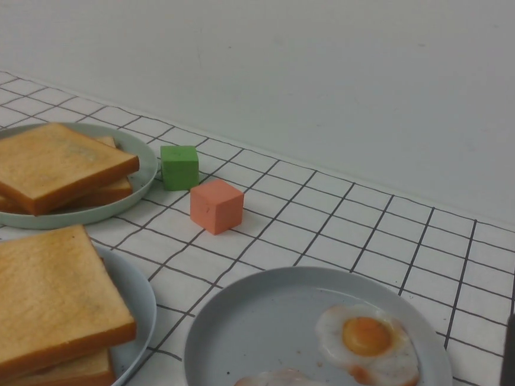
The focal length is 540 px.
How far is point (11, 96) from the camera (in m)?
0.70
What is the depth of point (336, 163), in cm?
64.0
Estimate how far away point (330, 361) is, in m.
0.39
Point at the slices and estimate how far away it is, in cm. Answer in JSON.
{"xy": [21, 302], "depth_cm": 34.8}
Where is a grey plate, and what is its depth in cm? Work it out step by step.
Position in the image: (257, 321)
Endpoints: (185, 346), (443, 346)
Apparent size = 443 - 185 = 258 px
True size ≈ 18.8 cm
Depth = focal length * true size / apparent size = 540 * 18.8 / 258 = 39.3 cm
